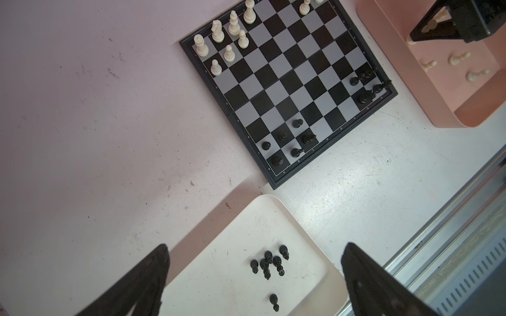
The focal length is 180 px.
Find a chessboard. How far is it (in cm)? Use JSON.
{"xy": [283, 82], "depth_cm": 27.2}
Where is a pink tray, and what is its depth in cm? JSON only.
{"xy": [457, 103], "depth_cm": 31.4}
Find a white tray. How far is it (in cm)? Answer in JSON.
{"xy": [217, 286], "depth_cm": 26.9}
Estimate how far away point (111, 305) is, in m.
0.06
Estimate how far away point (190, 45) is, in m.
0.26
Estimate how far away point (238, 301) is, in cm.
27.0
